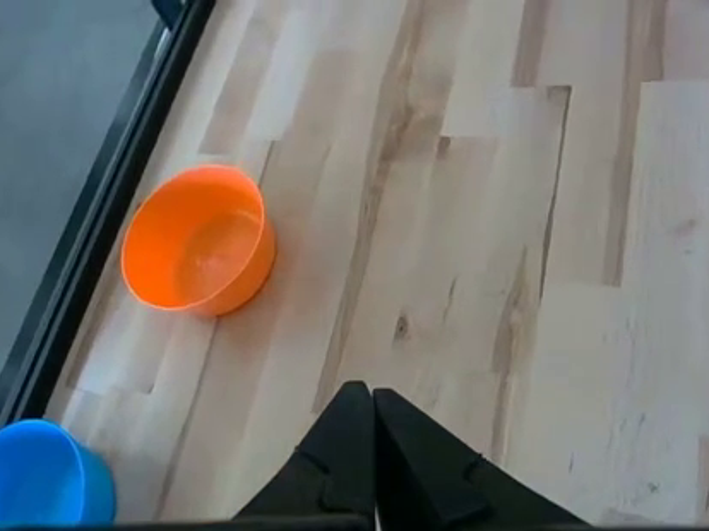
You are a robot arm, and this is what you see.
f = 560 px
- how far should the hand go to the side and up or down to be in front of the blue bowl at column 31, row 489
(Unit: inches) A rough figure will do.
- Adjust 9 inches to the left and 8 inches down.
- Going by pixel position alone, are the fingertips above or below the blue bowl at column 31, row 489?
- The fingertips appear above the blue bowl at column 31, row 489 in the image.
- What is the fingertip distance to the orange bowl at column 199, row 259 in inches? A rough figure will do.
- roughly 15 inches
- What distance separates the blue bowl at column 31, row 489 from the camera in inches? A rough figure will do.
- That's 16 inches.
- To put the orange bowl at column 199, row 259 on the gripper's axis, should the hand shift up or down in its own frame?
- To aim directly at the orange bowl at column 199, row 259, the end effector must shift, in its own frame, down.
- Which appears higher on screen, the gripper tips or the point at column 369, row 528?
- In the picture, the gripper tips appear higher than the point at column 369, row 528.
